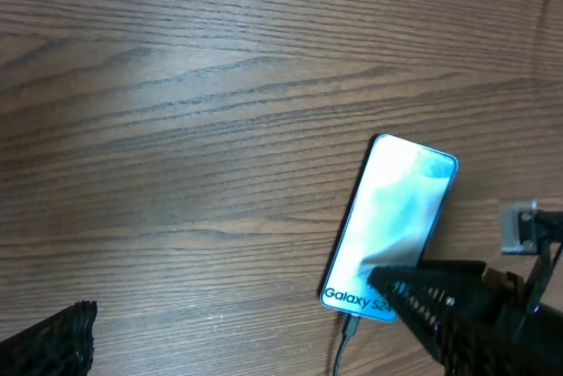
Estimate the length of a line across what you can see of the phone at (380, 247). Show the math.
Actual size ≈ 16.2 cm
Endpoints: (357, 315), (418, 144)
Size in the image = √((418 − 357)² + (315 − 144)²) = 182 px
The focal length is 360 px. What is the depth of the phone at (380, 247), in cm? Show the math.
Distance from the camera = focal length × actual size ÷ size in the image = 360 × 16.2 ÷ 182 = 32.0 cm
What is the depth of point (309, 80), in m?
0.27
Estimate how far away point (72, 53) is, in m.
0.21
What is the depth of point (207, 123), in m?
0.25
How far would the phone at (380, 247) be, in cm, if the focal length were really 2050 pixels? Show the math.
Distance from the camera = focal length × actual size ÷ size in the image = 2050 × 16.2 ÷ 182 = 182.5 cm
